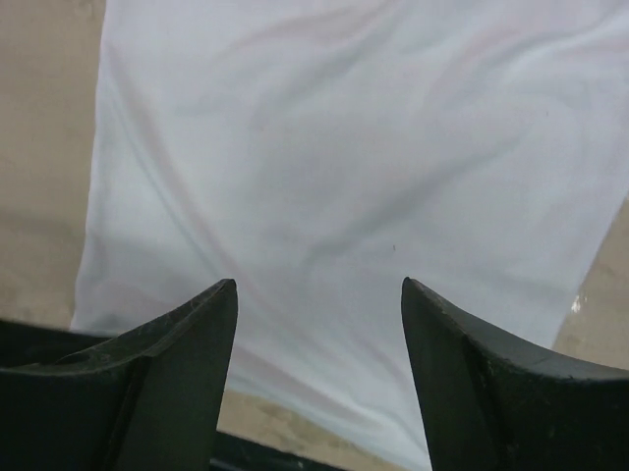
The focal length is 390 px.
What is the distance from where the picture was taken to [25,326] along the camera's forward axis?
12.69 inches

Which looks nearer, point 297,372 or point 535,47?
point 535,47

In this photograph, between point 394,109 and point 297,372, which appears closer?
point 394,109

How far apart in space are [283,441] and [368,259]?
0.154 metres

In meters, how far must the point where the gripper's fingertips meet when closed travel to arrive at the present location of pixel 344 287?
0.095

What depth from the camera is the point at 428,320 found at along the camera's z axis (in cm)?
11.3

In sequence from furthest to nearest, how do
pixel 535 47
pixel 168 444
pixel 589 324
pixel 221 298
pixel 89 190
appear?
pixel 89 190 > pixel 589 324 > pixel 535 47 > pixel 221 298 > pixel 168 444

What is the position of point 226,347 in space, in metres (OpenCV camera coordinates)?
(-0.032, 0.036, 0.131)

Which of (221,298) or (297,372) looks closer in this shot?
(221,298)

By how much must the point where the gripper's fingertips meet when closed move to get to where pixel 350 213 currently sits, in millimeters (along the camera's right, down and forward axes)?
(18, -35, 83)

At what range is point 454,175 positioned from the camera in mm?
213

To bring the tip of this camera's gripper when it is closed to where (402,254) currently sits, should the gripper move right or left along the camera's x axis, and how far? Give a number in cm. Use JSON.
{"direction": "right", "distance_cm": 4.9}

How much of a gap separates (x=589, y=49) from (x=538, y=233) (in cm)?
9.2

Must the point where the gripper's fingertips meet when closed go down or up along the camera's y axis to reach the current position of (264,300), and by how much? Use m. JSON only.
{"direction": "down", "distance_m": 0.022}

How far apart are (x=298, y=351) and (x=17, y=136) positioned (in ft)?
0.868

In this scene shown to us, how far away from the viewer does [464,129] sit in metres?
0.206

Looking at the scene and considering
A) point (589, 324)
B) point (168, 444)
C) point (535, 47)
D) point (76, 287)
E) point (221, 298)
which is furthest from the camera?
point (76, 287)

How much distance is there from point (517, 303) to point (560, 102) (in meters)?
0.109

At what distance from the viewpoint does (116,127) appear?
26.3 centimetres

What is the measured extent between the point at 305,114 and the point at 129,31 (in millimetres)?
130

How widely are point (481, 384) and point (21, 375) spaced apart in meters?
0.074

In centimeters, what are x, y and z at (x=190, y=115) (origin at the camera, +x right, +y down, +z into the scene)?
(-8.5, -8.1, 24.7)

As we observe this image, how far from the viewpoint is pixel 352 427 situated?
264 millimetres

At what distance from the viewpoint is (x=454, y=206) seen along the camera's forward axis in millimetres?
217

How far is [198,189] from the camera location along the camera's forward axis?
0.839 ft

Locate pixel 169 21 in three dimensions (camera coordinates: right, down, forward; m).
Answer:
(-0.095, -0.137, 0.237)

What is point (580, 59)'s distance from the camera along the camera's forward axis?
0.186m
